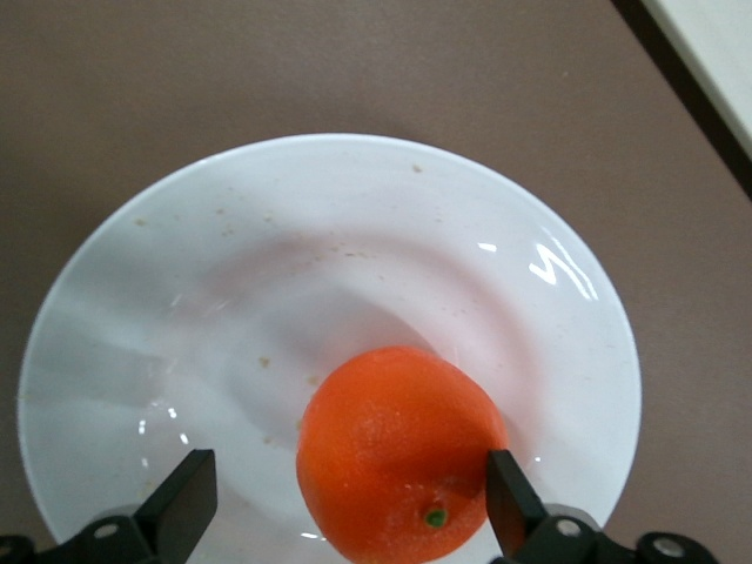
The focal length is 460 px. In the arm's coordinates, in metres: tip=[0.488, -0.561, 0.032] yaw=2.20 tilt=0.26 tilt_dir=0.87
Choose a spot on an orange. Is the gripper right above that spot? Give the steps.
Orange: at (400, 454)
Spot straight below the gripper: (351, 459)
Gap right in the picture ≈ 0.016 m
Gap up in the picture ≈ 0.022 m
Picture right, in the arm's axes = (cos(yaw), sin(yaw)) = (cos(2.20), sin(2.20)) = (-0.589, 0.808)
Picture up, in the arm's axes = (-sin(yaw), cos(yaw)) = (-0.808, -0.589)
Move = gap right × picture right + gap up × picture up = 0.016 × (-0.589, 0.808) + 0.022 × (-0.808, -0.589) = (-0.027, 0.000) m
Target = tip + move = (0.488, -0.561) + (-0.027, 0.000) = (0.461, -0.561) m
Length of the move = √((-0.027)² + 0.000²) = 0.027 m
Lined up (within 0.02 m)? 0.027 ≥ 0.02, so no
